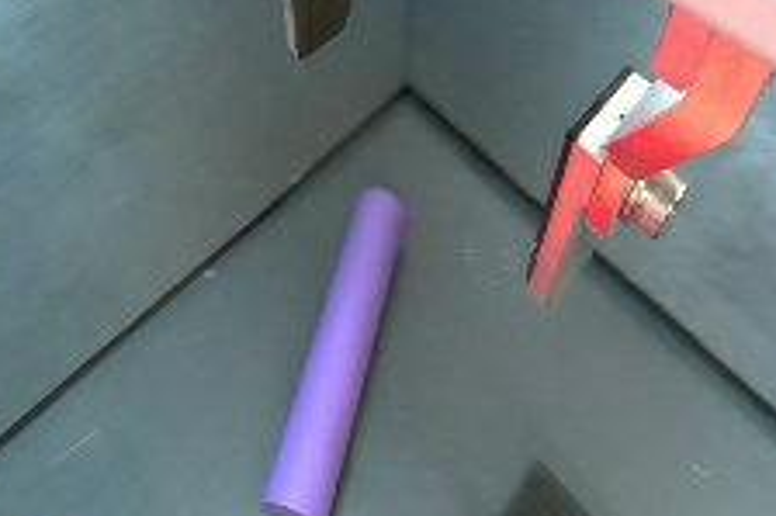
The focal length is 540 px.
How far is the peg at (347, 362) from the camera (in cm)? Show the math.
Physical size ~ 3.2 cm
Edge pixels: (308, 352), (369, 368)
Size in the image = sqrt((369 - 308)**2 + (368 - 352)**2) = 63 px
Distance from the camera = focal length * physical size / size in the image = 540 * 3.2 / 63 = 27.4 cm
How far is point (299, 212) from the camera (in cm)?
36.7
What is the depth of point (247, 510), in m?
0.279
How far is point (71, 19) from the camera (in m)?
0.298
